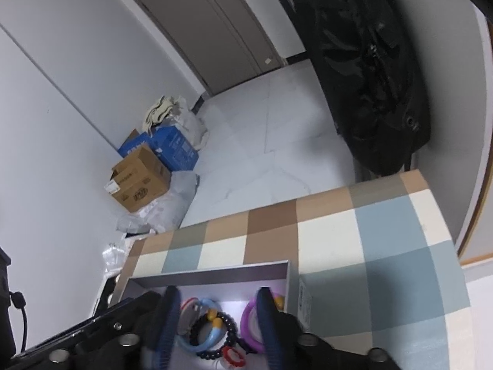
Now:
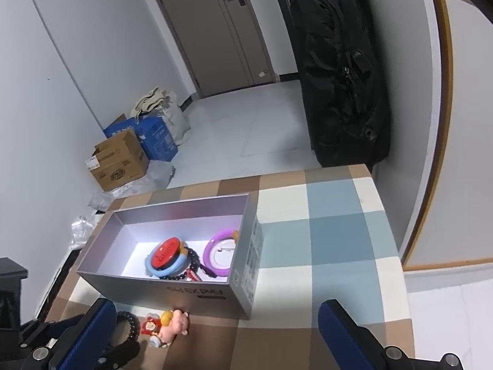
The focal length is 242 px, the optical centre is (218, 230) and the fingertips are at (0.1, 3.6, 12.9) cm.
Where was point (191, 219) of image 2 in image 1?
[221, 284]
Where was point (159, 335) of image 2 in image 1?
out of view
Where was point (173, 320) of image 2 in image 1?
out of view
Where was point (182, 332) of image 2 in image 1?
out of view
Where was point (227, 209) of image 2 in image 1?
[265, 275]
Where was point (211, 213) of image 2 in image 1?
[247, 279]
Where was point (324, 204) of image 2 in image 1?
[379, 236]
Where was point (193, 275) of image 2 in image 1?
[231, 353]
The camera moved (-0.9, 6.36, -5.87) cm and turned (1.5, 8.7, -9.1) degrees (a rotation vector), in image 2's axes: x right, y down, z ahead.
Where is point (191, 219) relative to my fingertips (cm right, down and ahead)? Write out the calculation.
In image 1: (221, 284)
Lens distortion: small
Without the rotation = (221, 284) rotated by (-1.5, -8.7, 9.1) degrees = (175, 288)
Shift in y = 288 - 219 = 69 px
Pixels from centre = 288 - 230 = 58 px
Depth = (focal length · move down - pixels from centre · move ahead) / shift = (242 · 6.36 - 58 · (-5.87)) / 69 = (1539.12 - (-340.46)) / 69 = 1879.58 / 69 = 27.2 cm
Right of the camera = (x - centre x) · depth / focal length = (191 - 218) · 27.2 / 242 = -3.0 cm
Down from the camera = (y - centre y) · depth / focal length = (219 - 230) · 27.2 / 242 = -1.2 cm
From the fingertips = (right, down, depth) - fingertips = (-3.0, -1.2, 27.2) - (0.1, 3.6, 12.9) = (-3.1, -4.8, 14.3) cm
Between the fingers? no
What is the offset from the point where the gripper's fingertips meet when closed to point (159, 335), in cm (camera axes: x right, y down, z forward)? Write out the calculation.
In image 1: out of view, so can't triangulate
Depth by eye ≈ 19.9 cm
Right of the camera ≈ -5.3 cm
Down from the camera ≈ 9.4 cm
From the fingertips = (right, down, depth) - fingertips = (-5.3, 9.4, 19.9) - (0.1, 3.6, 12.9) = (-5.4, 5.8, 7.0) cm
Between the fingers? no
